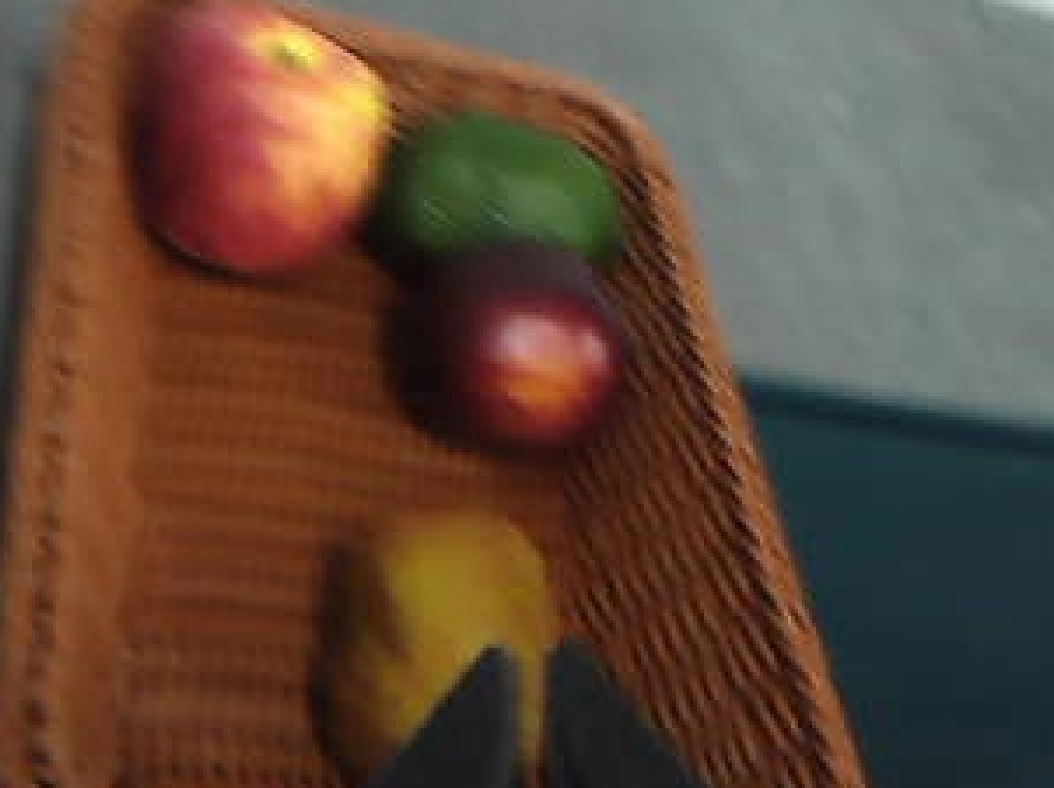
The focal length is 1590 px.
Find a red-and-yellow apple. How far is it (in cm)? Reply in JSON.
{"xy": [264, 117], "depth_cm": 42.8}
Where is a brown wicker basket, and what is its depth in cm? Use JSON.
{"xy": [215, 432], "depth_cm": 42.8}
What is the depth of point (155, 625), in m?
0.381
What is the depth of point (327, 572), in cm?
41.2
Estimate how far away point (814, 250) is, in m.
0.638
